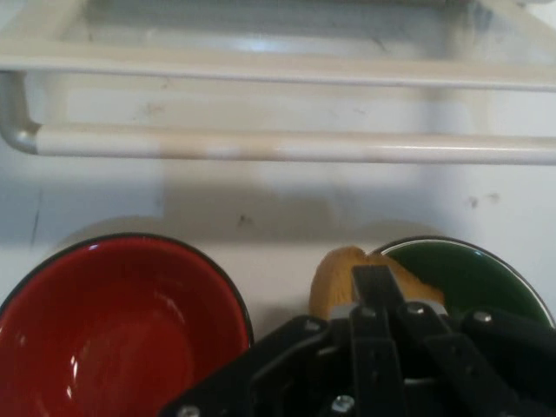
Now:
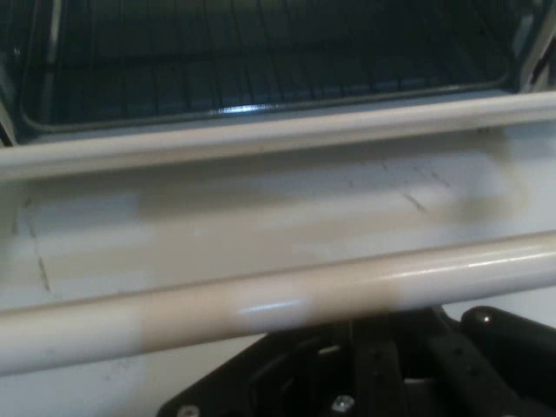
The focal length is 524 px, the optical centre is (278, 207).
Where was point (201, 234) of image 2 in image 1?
[212, 42]
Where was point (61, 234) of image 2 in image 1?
[106, 24]
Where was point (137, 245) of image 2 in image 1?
[163, 41]
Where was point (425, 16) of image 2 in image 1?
out of view
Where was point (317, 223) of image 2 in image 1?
[301, 49]
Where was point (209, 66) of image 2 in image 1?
out of view
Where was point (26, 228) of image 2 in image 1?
[80, 15]
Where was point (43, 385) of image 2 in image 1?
[89, 120]
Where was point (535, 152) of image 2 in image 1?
[484, 24]
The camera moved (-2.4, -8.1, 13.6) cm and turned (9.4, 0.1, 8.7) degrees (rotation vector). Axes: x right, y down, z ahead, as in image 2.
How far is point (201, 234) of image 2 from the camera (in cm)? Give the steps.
Same point in image 1: (212, 42)
Lens distortion: small
With the camera's turn undone = (212, 42) rotated by (-9.4, -0.1, -8.7) degrees = (196, 144)
Parallax in y = 144 - 234 = -90 px
Pixels from centre = 144 - 207 = -63 px
Depth = (focal length * move down - pixels from centre * move ahead) / parallax = (524 * (-8.1) - (-63) * 13.6) / (-90) = (-4244.4 - (-856.8)) / (-90) = -3387.6 / (-90) = 37.6 cm
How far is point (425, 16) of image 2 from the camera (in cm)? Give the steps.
Same point in image 1: out of view, so can't triangulate
Estimated depth: about 53.6 cm
